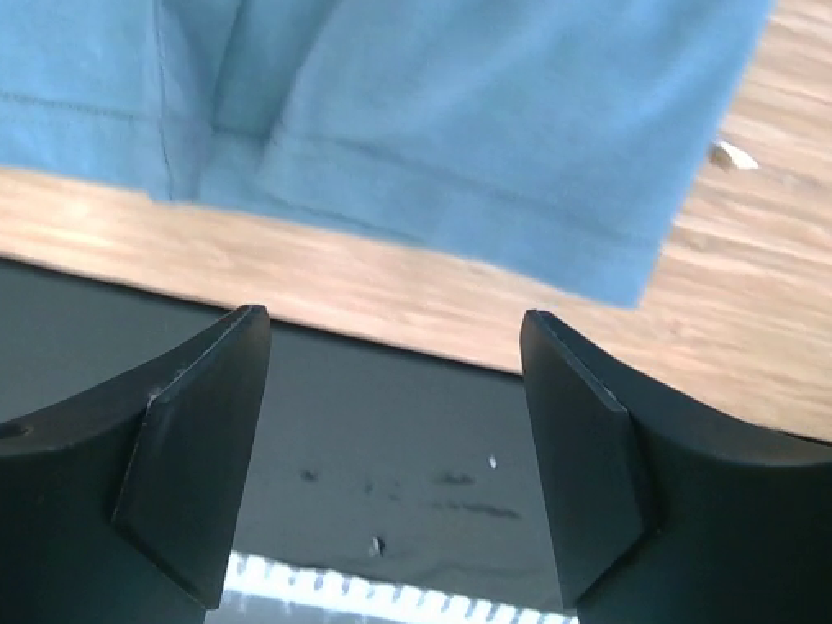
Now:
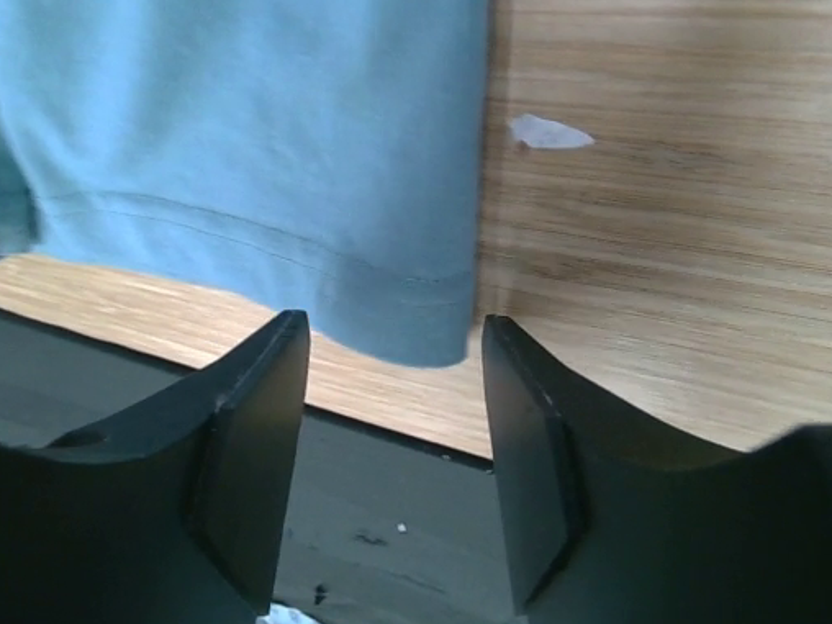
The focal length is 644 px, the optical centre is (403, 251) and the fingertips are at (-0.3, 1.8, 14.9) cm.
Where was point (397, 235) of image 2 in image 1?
[623, 208]
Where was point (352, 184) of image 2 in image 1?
[601, 168]
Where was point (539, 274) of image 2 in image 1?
[690, 247]
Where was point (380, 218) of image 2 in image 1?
[618, 193]
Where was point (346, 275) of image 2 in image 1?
[566, 232]
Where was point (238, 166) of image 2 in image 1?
[496, 141]
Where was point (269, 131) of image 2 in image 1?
[543, 121]
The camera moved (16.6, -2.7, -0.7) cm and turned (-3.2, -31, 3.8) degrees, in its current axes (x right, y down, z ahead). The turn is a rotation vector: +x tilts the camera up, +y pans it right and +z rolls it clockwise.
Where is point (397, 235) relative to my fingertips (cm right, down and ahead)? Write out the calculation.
Same point in image 1: (623, 208)
Lens distortion: small
With the camera's turn undone = (623, 208) rotated by (3.2, 31, -3.8) degrees = (1164, 105)
Parallax in x = 1164 - 397 = 767 px
Pixels from centre = 1164 - 403 = 761 px
Depth = (focal length × move right - pixels from centre × move ahead) / parallax = (644 × 16.6 - 761 × (-0.7)) / 767 = (10690.4 - (-532.7)) / 767 = 11223.1 / 767 = 14.6 cm
Right of the camera = (x - centre x) × depth / focal length = (397 - 403) × 14.6 / 644 = -0.1 cm
Down from the camera = (y - centre y) × depth / focal length = (235 - 251) × 14.6 / 644 = -0.4 cm
Offset = (right, down, depth) - fingertips = (-0.1, -0.4, 14.6) - (-0.3, 1.8, 14.9) = (0.2, -2.2, -0.3) cm
Between the fingers? maybe
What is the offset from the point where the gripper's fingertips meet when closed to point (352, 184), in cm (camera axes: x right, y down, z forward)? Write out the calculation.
Same point in image 1: (601, 168)
Lens distortion: small
With the camera's turn undone = (601, 168) rotated by (3.2, 31, -3.8) degrees = (1115, 52)
Parallax in x = 1115 - 352 = 763 px
Pixels from centre = 1115 - 403 = 712 px
Depth = (focal length × move right - pixels from centre × move ahead) / parallax = (644 × 16.6 - 712 × (-0.7)) / 763 = (10690.4 - (-498.4)) / 763 = 11188.8 / 763 = 14.7 cm
Right of the camera = (x - centre x) × depth / focal length = (352 - 403) × 14.7 / 644 = -1.2 cm
Down from the camera = (y - centre y) × depth / focal length = (184 - 251) × 14.7 / 644 = -1.5 cm
Offset = (right, down, depth) - fingertips = (-1.2, -1.5, 14.7) - (-0.3, 1.8, 14.9) = (-0.9, -3.3, -0.2) cm
Between the fingers? no
